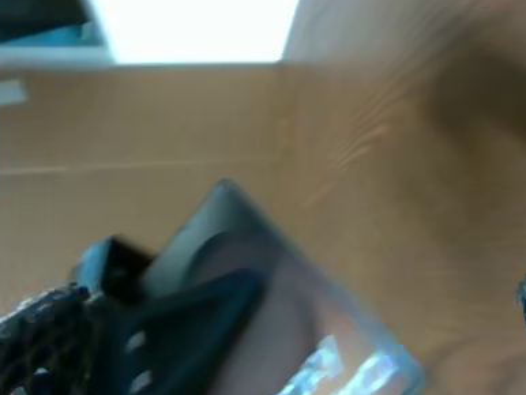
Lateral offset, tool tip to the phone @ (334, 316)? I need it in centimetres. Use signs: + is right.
1.7

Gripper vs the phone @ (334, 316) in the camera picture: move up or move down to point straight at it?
down

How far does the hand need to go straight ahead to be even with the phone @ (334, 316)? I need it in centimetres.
5.6

